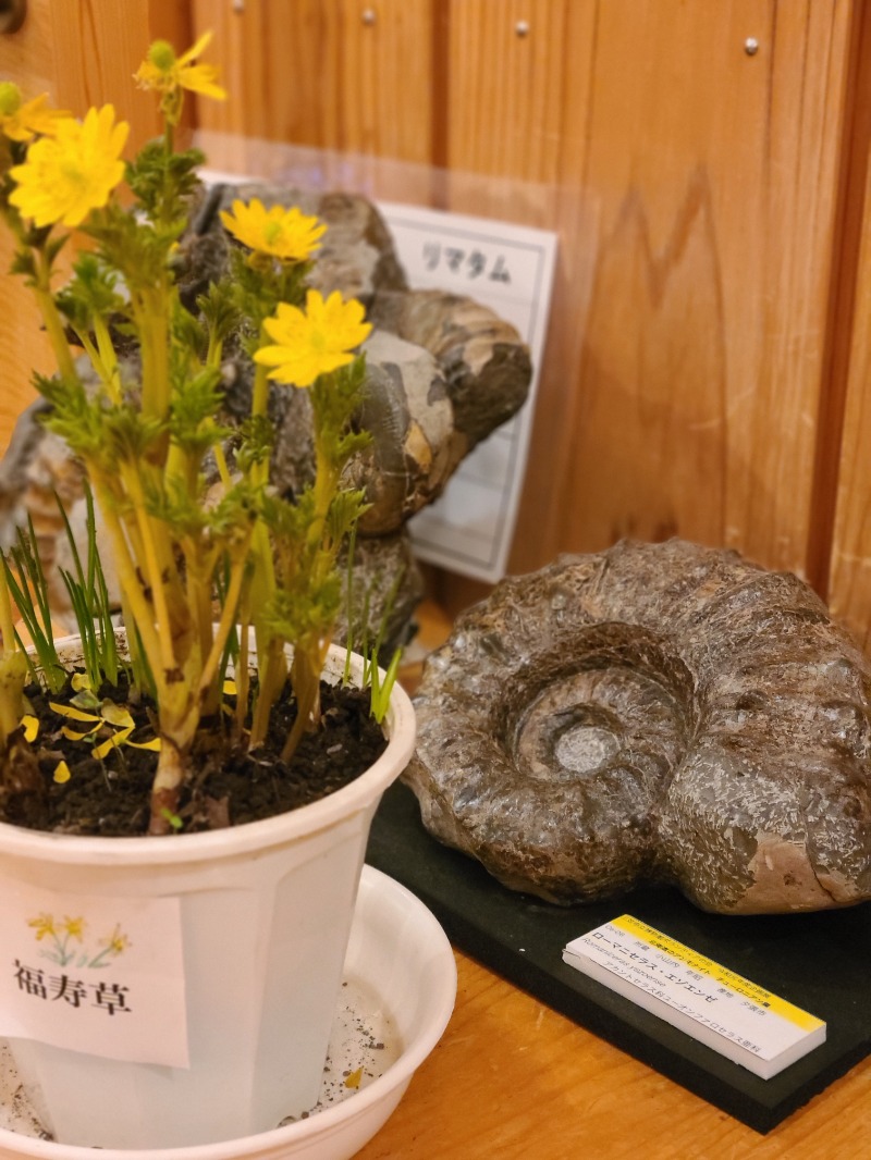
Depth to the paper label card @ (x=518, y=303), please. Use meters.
0.904m.
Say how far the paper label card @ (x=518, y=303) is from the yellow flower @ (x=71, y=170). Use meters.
0.453m.
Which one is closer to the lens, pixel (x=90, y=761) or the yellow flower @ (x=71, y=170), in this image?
The yellow flower @ (x=71, y=170).
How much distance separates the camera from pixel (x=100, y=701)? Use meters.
0.569m.
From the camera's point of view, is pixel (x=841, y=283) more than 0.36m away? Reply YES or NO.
YES.
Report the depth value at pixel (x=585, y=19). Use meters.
0.843m.
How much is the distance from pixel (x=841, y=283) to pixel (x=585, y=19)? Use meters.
0.170m.
